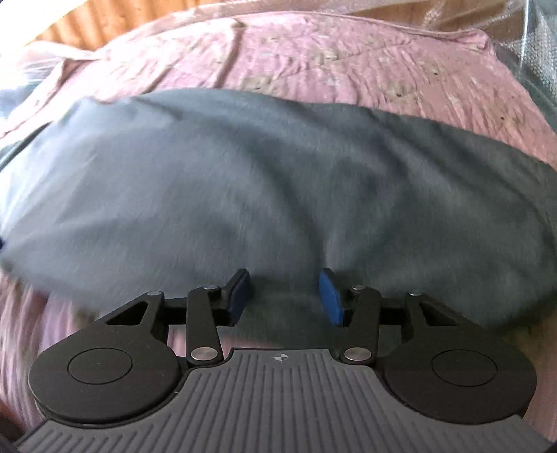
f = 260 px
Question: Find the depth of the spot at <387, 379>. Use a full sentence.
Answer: From the look of it, the spot at <387, 379> is 0.048 m from the camera.

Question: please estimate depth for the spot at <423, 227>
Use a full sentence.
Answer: The image puts the spot at <423, 227> at a depth of 0.160 m.

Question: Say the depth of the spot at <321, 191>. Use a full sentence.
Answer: The distance from the camera to the spot at <321, 191> is 0.177 m.

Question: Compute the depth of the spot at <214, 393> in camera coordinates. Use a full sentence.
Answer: From the viewpoint of this photo, the spot at <214, 393> is 0.045 m away.

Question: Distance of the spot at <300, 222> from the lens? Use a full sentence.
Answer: The distance between the lens and the spot at <300, 222> is 0.155 m.

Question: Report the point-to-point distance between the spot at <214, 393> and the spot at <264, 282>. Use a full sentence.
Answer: Measured point to point, the spot at <214, 393> and the spot at <264, 282> are 0.097 m apart.

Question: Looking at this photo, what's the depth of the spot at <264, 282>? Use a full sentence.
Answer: Relative to the camera, the spot at <264, 282> sits at a depth of 0.142 m.

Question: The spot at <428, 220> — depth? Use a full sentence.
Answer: The camera is separated from the spot at <428, 220> by 0.162 m.

